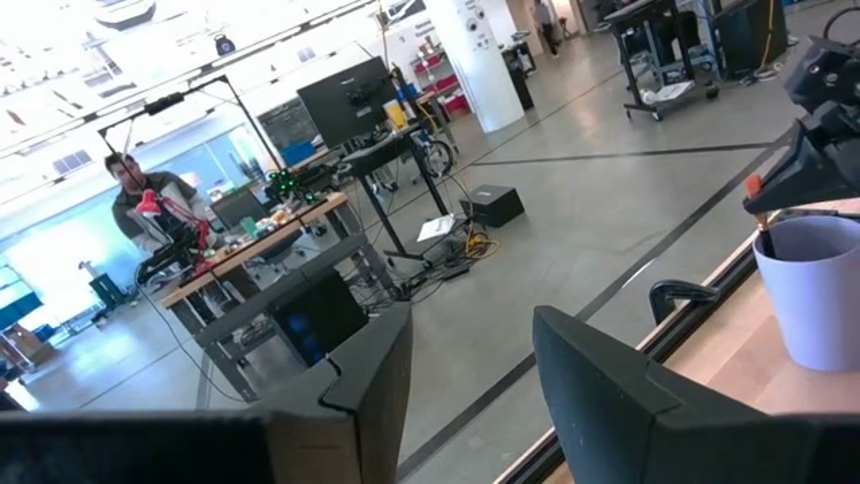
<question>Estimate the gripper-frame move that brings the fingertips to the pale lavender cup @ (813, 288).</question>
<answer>It's 0.309 m right, 0.102 m down and 0.233 m forward.</answer>
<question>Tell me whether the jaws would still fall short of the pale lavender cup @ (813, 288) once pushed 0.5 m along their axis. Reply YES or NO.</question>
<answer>NO.</answer>
